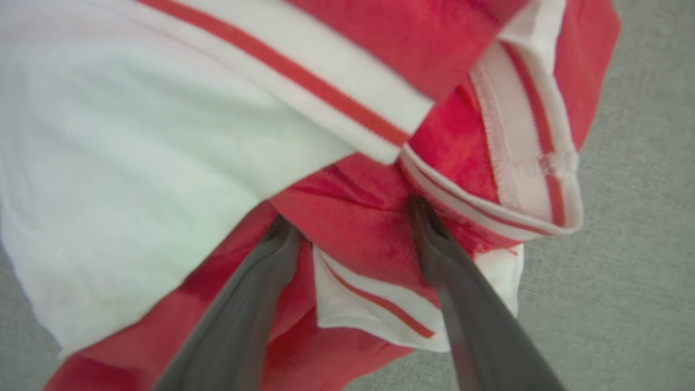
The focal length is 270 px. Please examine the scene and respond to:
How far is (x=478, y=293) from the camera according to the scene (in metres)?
0.064

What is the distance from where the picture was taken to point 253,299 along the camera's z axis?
6.5 centimetres

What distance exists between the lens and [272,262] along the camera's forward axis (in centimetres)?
7.3

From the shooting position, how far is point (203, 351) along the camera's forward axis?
5.3cm

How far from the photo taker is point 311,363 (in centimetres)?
10.2

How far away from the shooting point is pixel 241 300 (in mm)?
63

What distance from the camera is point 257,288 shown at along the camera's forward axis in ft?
0.220

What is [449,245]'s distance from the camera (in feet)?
0.256

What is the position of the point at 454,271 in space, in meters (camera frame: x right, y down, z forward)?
(0.029, 0.023, 0.071)

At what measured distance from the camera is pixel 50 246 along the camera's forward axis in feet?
0.272
